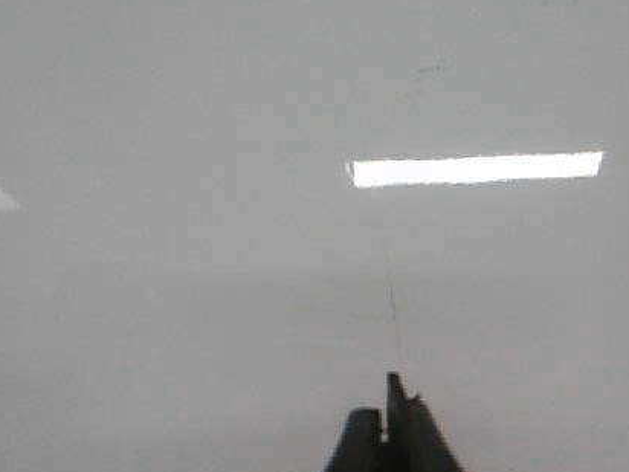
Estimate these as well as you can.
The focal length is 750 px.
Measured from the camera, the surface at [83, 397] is 33.6 cm away.
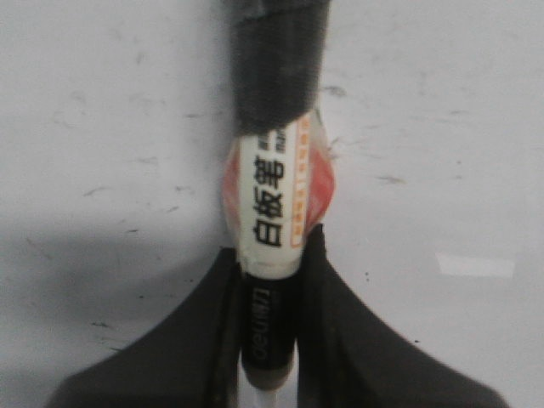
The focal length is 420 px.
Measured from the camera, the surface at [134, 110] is 11.4 cm away.
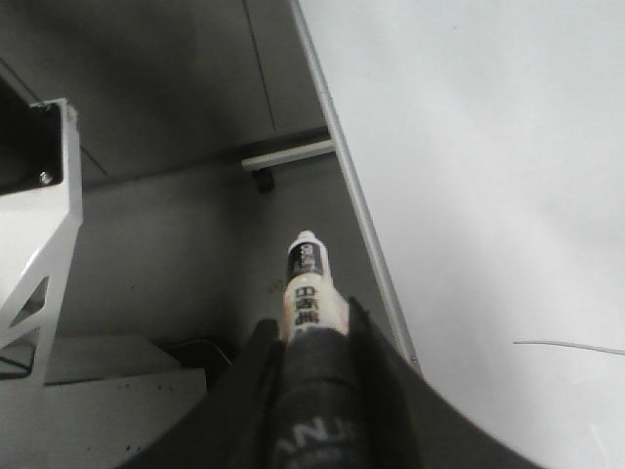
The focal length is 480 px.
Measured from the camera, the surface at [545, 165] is 29.8 cm away.
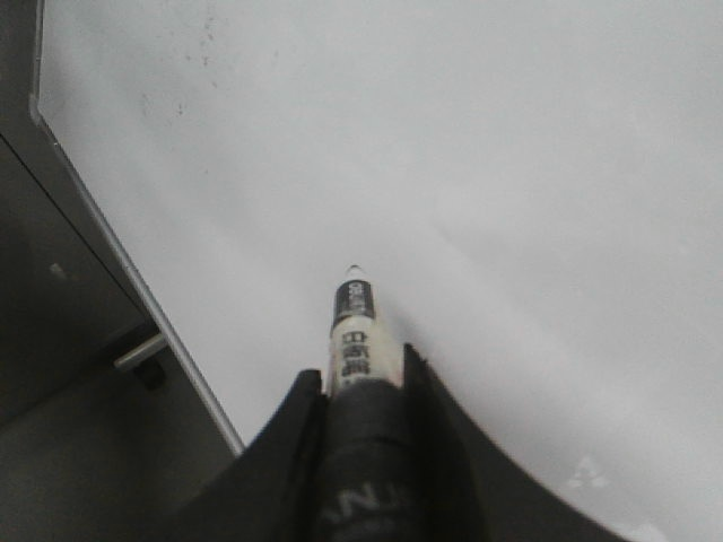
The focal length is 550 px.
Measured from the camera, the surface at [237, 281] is 40.6 cm away.
